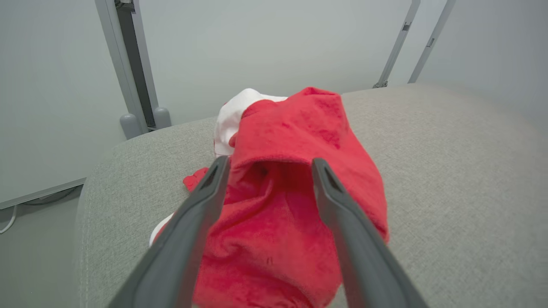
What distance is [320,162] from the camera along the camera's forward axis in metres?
0.097

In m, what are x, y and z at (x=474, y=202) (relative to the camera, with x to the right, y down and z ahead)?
(0.237, 0.058, 0.233)

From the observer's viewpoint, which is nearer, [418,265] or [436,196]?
[418,265]

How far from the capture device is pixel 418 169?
10.54 inches

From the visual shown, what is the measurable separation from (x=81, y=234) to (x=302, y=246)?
22.3 centimetres

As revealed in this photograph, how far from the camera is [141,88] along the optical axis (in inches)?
20.34

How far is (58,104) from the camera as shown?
1.423 ft

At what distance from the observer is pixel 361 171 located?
138mm

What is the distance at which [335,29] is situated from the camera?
71.4 cm

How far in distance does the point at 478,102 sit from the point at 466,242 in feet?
1.797

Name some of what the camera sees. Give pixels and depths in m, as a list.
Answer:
- crumpled red garment (295,141): 0.132 m
- seat (449,171): 0.271 m

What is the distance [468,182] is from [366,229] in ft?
0.963

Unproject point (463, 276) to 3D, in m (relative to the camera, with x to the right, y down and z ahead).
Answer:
(0.165, 0.106, 0.169)

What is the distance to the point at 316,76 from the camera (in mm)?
808

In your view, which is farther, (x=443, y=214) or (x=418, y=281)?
(x=443, y=214)

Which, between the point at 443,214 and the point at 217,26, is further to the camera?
the point at 217,26

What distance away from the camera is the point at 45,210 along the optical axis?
1.808 ft

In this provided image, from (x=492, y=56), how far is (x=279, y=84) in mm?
763
